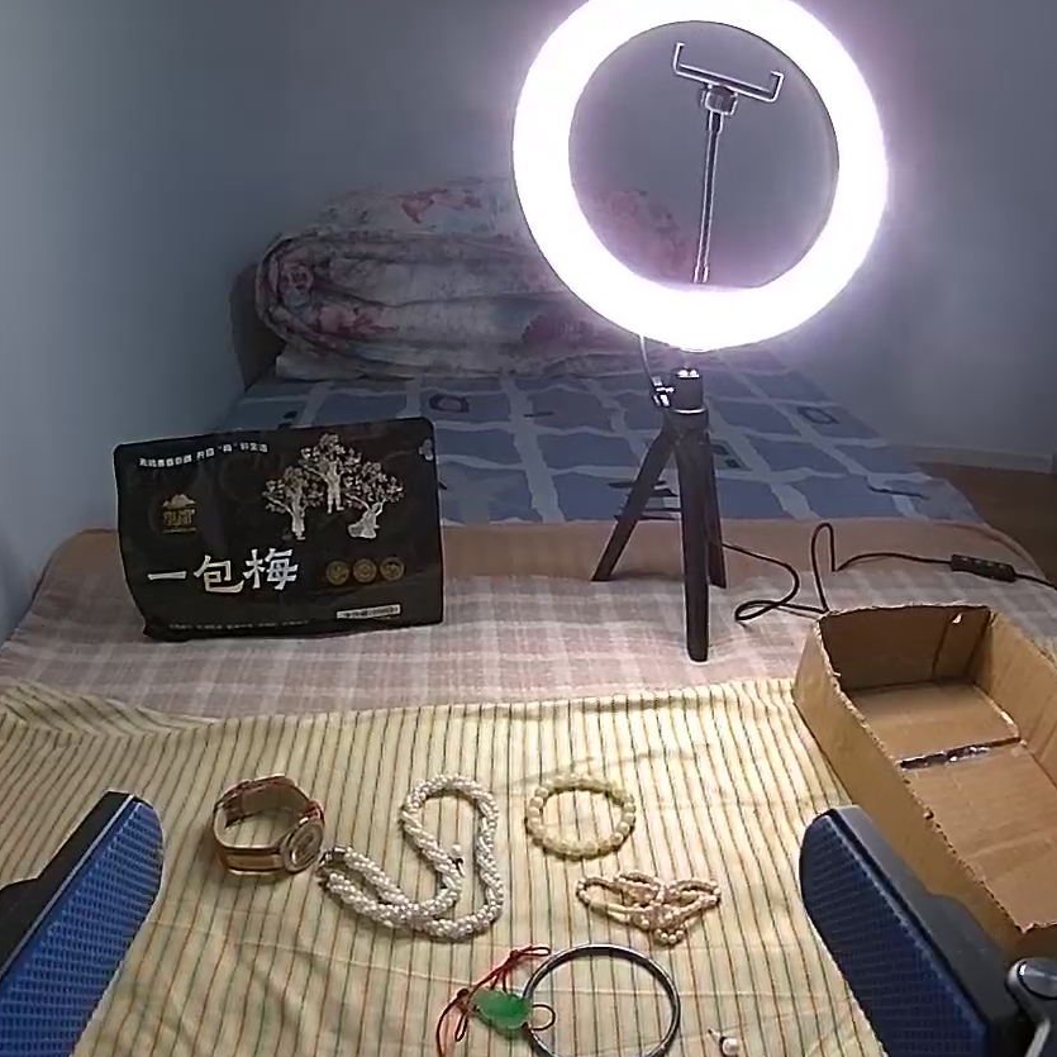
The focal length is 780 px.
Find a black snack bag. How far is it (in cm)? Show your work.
Location: (287, 532)
Edge pixels: (119, 544), (438, 520)
Span in the image = sqrt((438 - 119)^2 + (544 - 520)^2) = 320 px
True span ≈ 23.5 cm
Distance from the camera = focal length * true span / span in the image = 780 * 23.5 / 320 = 57.3 cm
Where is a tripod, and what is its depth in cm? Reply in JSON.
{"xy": [681, 439], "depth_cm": 53.1}
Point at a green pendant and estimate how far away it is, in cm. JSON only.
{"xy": [505, 1012], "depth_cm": 30.3}
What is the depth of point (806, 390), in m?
1.273
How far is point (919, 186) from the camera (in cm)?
148.8
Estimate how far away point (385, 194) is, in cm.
113.6
